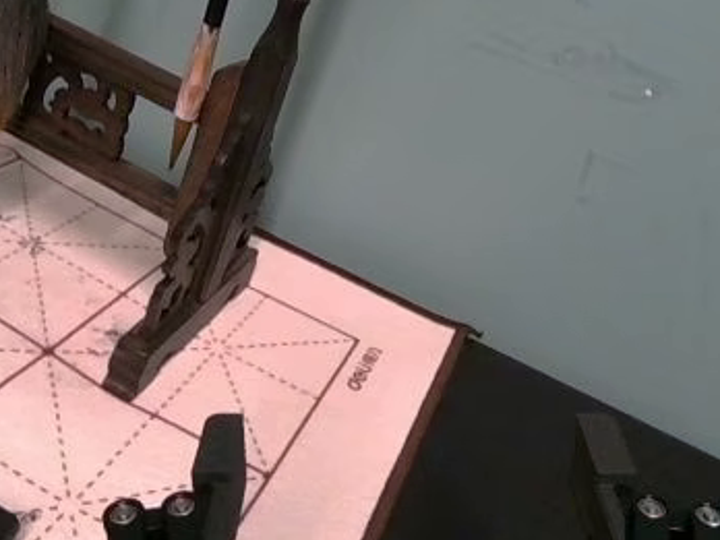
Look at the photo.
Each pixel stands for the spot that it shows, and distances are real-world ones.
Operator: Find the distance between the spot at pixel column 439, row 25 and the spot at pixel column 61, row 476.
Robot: Roughly 25.2 cm in a straight line.
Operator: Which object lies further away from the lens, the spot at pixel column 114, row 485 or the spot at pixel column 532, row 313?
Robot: The spot at pixel column 532, row 313 is deeper.
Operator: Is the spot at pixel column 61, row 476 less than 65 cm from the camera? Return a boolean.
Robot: true
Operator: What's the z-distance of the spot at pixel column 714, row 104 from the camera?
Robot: Around 36.1 cm.
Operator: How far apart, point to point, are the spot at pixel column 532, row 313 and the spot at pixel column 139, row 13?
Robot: Roughly 26.2 cm in a straight line.
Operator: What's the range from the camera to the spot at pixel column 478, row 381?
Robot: I'd say 39.4 cm.
